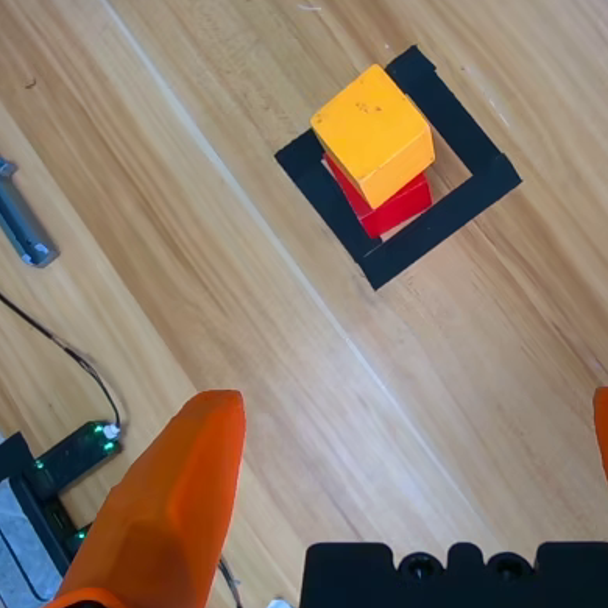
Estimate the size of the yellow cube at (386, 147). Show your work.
Real span ≈ 5.0 cm
Edge pixels: (341, 92), (411, 178)
Span in the image = √((411 − 341)² + (178 − 92)²) = 111 px
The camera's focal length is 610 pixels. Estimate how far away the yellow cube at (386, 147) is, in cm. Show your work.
Distance from the camera = focal length × real span / span in the image = 610 × 5.0 / 111 = 27.5 cm
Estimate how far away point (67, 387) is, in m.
0.37
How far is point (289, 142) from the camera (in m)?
0.36
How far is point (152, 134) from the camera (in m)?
0.37
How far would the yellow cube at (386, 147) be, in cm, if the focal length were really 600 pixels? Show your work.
Distance from the camera = focal length × real span / span in the image = 600 × 5.0 / 111 = 27.0 cm
